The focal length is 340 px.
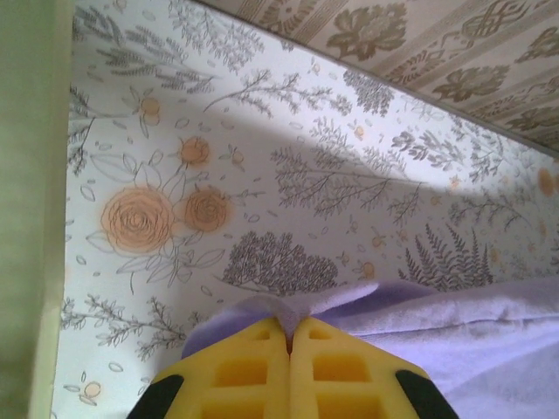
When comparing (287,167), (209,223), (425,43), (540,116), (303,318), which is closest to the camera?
(303,318)

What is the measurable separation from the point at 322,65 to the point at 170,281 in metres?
0.209

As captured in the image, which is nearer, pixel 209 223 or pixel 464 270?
pixel 209 223

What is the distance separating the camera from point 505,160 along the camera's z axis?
40.4 cm

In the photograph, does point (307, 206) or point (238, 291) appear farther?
point (307, 206)

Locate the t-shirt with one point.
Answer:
[454,336]

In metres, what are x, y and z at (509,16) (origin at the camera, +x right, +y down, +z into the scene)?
(0.175, -0.149, 0.259)

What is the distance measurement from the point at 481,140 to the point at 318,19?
24.1cm

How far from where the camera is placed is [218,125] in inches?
9.14

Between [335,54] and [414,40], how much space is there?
6.8 cm

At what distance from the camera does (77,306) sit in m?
0.180

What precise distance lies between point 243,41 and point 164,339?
0.211 metres

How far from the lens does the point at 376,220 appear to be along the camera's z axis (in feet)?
0.955

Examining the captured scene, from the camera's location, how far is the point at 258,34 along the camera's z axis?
0.258 m

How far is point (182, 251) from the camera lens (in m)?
0.210

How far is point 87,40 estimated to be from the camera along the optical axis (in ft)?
0.652

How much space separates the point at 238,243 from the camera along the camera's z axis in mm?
228

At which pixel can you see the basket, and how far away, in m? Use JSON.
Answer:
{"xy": [31, 192], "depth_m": 0.167}

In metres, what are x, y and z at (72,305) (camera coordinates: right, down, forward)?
(-0.112, 0.050, 0.179)
